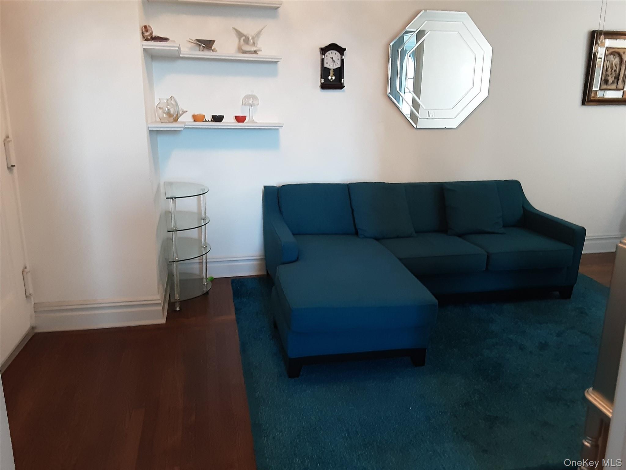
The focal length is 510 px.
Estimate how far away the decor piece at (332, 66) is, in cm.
406.6
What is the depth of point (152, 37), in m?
3.271
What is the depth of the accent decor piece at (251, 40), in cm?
382.8
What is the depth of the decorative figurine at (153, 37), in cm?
332.7
